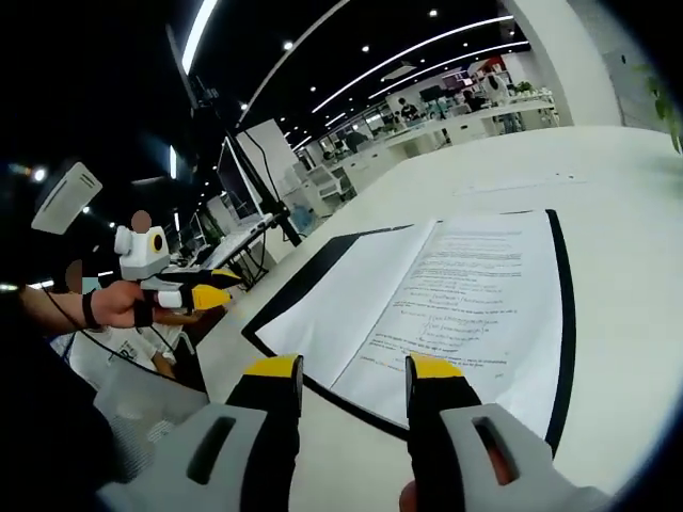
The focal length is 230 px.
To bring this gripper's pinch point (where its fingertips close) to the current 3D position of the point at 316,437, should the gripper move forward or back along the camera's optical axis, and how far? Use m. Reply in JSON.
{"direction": "forward", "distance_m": 0.030}

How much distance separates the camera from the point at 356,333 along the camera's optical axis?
0.239m

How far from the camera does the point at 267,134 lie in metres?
4.109

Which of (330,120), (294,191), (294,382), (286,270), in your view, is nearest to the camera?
(294,382)

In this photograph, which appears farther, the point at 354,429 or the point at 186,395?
the point at 186,395

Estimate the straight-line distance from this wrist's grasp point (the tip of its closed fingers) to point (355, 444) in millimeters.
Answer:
87

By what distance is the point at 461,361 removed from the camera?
14.8 centimetres

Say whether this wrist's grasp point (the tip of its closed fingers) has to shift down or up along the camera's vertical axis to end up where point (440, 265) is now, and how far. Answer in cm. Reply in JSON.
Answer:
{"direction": "up", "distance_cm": 5.7}

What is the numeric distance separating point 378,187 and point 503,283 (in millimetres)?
697

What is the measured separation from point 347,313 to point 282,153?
484.4 centimetres

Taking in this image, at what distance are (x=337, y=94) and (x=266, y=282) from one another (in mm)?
5751

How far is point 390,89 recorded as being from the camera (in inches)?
185.66

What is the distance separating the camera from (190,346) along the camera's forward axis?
1088mm

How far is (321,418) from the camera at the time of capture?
0.173 metres

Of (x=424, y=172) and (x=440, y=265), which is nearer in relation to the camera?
(x=440, y=265)

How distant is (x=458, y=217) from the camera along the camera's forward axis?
32.8 centimetres

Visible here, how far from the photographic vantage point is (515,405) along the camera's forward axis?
0.091 m

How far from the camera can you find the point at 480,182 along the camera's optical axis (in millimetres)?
412

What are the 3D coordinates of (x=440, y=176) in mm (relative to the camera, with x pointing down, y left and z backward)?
(-240, -256, -575)

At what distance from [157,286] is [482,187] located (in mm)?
582

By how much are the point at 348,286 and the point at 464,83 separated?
5.230 meters

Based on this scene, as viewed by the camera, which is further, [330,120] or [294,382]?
[330,120]

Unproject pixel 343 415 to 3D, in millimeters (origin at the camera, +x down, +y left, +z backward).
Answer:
(138, 6, -168)

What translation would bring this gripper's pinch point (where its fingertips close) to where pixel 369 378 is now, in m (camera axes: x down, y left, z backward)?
(0.042, -0.013, -0.055)

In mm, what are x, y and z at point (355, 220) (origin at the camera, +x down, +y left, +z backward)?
(-109, -16, -596)

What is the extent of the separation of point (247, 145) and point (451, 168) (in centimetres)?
455.1

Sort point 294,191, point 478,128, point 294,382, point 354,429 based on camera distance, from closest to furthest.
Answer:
point 294,382 → point 354,429 → point 478,128 → point 294,191
